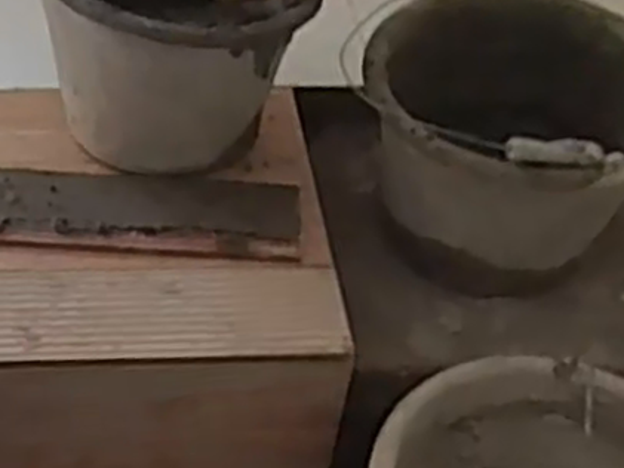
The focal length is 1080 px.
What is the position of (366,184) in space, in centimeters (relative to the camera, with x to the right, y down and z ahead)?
(5.5, -5.1, 113.7)

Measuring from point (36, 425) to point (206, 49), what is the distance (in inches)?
14.48

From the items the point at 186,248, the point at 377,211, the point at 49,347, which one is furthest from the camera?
the point at 377,211

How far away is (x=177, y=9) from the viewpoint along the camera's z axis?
41.00 inches

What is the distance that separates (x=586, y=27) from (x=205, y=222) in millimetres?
421

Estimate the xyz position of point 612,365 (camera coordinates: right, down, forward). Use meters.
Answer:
(0.268, 0.119, 1.024)

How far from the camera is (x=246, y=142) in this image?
1077 millimetres

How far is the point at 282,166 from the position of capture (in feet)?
3.564

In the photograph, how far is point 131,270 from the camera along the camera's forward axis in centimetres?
95.4

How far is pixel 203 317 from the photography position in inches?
36.47

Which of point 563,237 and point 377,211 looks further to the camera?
point 377,211

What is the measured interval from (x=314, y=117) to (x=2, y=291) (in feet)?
1.516

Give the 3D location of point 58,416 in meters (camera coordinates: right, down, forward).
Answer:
(-0.227, 0.165, 0.951)

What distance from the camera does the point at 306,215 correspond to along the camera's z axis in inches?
40.57

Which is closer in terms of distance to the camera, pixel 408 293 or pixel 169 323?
pixel 169 323

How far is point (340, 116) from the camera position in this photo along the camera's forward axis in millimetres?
1248

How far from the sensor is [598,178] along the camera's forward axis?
92.5cm

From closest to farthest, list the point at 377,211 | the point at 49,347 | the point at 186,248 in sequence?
the point at 49,347
the point at 186,248
the point at 377,211

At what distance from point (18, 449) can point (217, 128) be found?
1.144 ft

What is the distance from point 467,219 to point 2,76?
0.536m

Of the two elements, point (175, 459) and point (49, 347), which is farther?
point (175, 459)

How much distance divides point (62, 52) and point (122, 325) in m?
0.281

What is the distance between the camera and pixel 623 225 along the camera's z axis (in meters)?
1.184
